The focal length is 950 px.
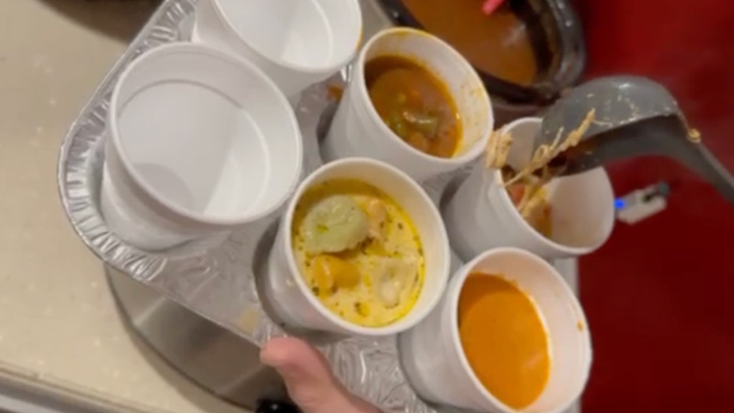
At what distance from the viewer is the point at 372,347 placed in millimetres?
637

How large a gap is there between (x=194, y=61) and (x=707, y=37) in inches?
17.4

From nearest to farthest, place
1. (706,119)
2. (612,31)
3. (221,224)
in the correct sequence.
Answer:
(221,224)
(706,119)
(612,31)

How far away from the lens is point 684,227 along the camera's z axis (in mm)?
799

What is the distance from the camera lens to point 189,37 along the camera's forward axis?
64 cm

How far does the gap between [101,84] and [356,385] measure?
0.82ft

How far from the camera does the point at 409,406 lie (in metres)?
0.64

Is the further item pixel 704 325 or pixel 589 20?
pixel 589 20

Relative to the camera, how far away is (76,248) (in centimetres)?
66

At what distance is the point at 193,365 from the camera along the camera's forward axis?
2.17 feet

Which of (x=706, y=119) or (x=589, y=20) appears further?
(x=589, y=20)

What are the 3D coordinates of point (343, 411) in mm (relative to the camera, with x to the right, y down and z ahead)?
(-15, 131, 606)

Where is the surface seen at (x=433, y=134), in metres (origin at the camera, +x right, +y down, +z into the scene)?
(0.05, -0.05, 0.68)

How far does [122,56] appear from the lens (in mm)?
607

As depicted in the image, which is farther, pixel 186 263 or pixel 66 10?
pixel 66 10

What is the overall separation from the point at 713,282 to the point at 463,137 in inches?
9.6

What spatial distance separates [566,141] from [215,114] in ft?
0.73

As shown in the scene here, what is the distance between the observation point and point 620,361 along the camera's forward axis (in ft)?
2.89

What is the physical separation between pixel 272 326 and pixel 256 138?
4.7 inches

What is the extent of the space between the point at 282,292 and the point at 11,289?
0.63ft

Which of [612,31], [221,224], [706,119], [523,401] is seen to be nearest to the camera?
[221,224]

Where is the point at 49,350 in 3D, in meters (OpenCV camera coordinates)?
(-0.21, 0.10, 0.64)

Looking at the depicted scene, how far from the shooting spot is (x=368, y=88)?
26.2 inches
